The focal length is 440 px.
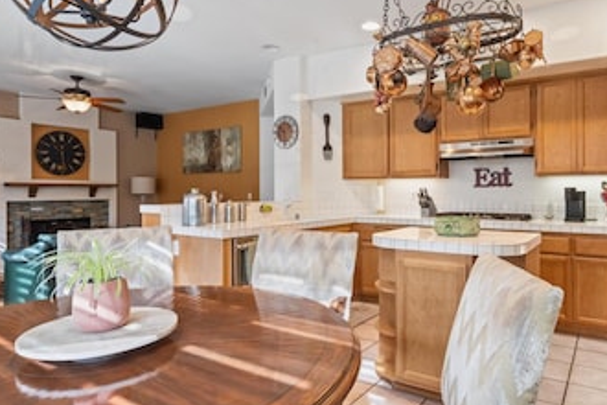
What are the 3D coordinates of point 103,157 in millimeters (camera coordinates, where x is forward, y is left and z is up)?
(8181, 3450, 819)

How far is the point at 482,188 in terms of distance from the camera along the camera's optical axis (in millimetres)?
4437

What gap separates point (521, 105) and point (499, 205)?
104 centimetres

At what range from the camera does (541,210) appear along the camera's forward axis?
4.07m

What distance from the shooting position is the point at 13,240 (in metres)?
7.20

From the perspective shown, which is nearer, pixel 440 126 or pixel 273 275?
pixel 273 275

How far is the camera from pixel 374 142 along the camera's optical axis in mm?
4868

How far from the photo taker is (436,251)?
2338 millimetres

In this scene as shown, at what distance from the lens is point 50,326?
1459 millimetres

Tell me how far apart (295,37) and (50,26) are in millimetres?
3060

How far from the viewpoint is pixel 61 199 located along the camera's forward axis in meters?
7.80

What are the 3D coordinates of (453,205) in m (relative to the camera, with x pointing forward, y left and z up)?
(4.61, -1.65, -0.02)

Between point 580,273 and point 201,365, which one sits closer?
point 201,365

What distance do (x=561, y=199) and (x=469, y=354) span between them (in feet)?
11.7

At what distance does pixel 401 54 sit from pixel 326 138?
299cm

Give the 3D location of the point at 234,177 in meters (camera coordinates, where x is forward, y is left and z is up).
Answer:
(7.85, 1.14, 0.45)

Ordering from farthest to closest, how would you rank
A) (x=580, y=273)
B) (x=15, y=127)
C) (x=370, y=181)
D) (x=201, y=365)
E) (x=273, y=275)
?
(x=15, y=127) → (x=370, y=181) → (x=580, y=273) → (x=273, y=275) → (x=201, y=365)

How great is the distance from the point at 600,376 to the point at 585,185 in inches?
73.6

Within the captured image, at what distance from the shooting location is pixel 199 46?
4.79 metres

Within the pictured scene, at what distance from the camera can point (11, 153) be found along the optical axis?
7193 millimetres

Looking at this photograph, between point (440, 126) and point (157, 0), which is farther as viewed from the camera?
point (440, 126)

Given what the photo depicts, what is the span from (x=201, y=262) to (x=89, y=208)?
5.40m

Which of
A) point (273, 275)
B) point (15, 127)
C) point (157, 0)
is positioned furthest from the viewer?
point (15, 127)
